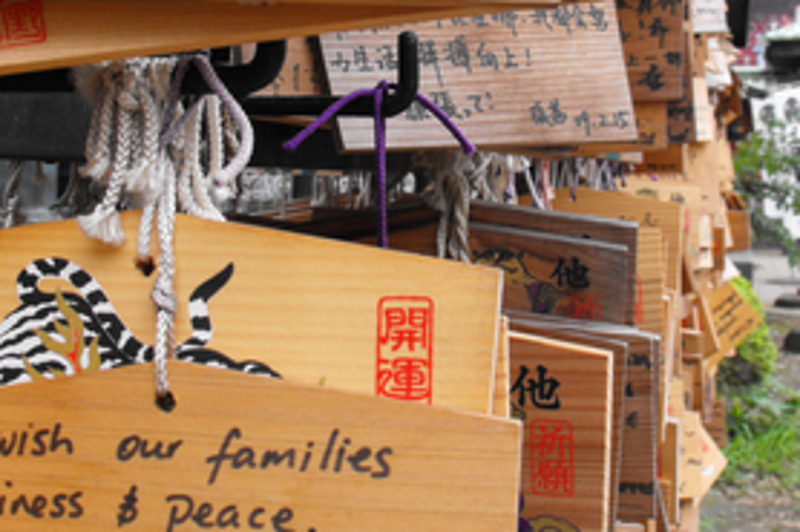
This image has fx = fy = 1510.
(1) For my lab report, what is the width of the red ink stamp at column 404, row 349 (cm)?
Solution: roughly 1.2 cm
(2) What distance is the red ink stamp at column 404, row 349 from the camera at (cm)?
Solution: roughly 34.1 cm
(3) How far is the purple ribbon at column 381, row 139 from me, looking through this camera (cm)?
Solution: roughly 41.2 cm
